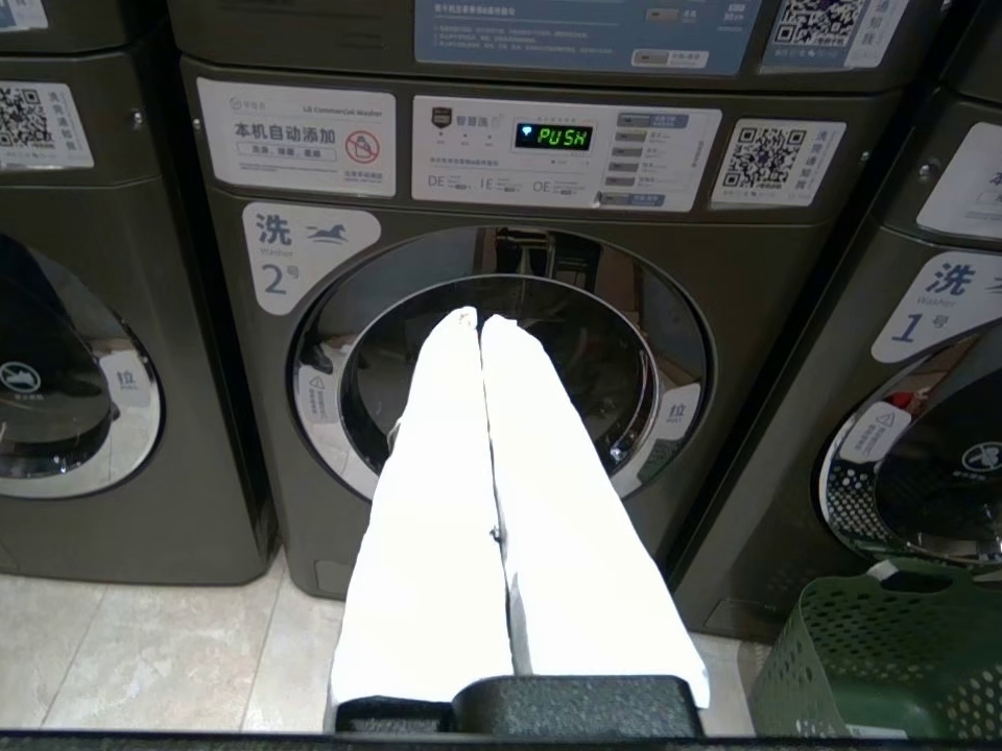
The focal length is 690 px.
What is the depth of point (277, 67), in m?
0.614
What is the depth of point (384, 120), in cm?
63.8
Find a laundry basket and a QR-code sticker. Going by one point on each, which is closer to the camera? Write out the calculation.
Laundry basket: pixel (904, 660), depth ≈ 115.7 cm
QR-code sticker: pixel (27, 111), depth ≈ 67.0 cm
Compare the depths: 67.0 < 115.7
Closer to the camera: QR-code sticker
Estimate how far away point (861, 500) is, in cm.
93.8
